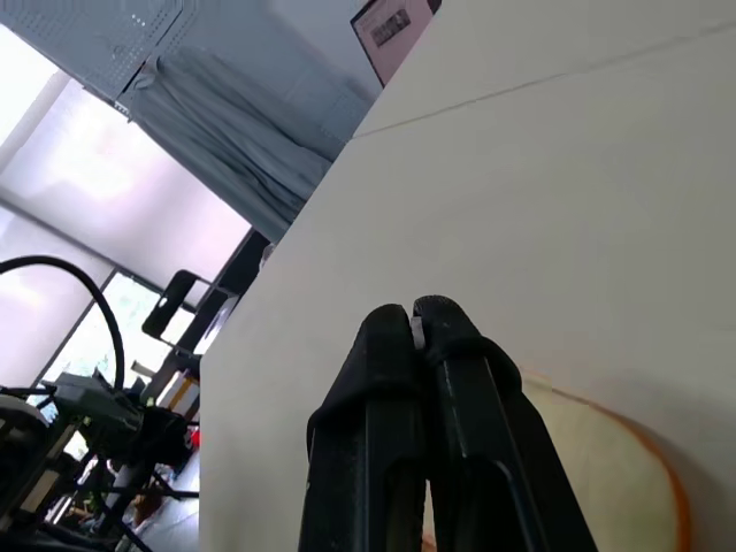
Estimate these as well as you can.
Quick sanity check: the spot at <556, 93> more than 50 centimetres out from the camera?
No.
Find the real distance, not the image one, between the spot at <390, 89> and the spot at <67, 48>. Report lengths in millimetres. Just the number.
1014
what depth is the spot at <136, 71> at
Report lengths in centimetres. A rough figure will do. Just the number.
121
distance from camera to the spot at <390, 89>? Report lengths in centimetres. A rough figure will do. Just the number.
62
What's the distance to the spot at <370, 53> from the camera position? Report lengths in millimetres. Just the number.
1056
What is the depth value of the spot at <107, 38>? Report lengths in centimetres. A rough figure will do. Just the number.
117
